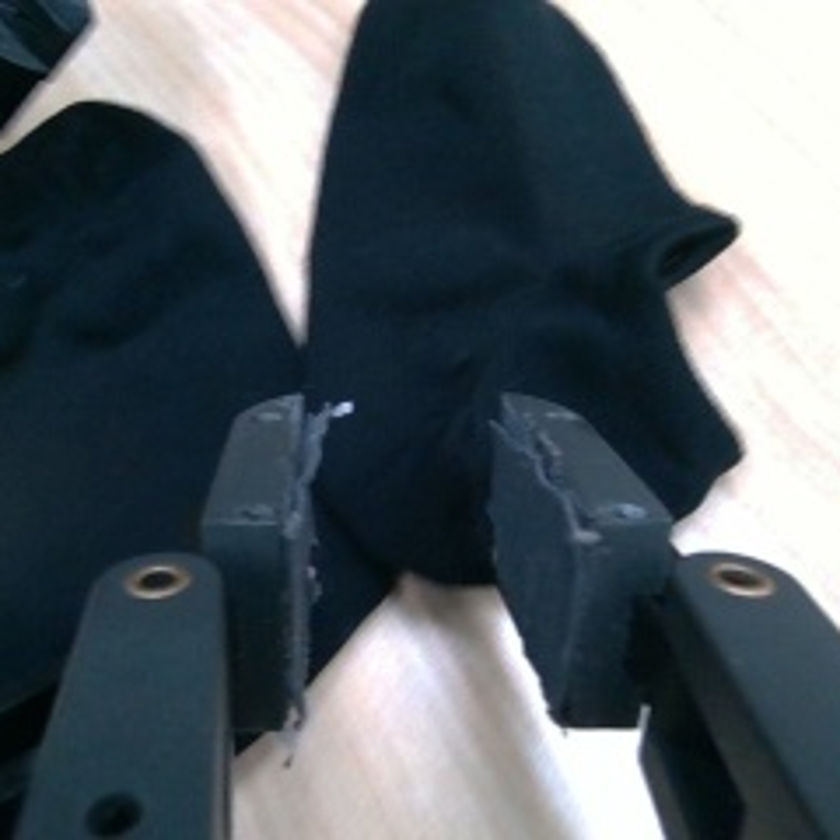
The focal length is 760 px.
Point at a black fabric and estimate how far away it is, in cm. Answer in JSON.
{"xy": [509, 236], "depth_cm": 16.6}
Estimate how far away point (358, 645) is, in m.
0.134
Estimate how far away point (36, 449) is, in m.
0.160
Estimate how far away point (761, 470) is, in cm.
13.9
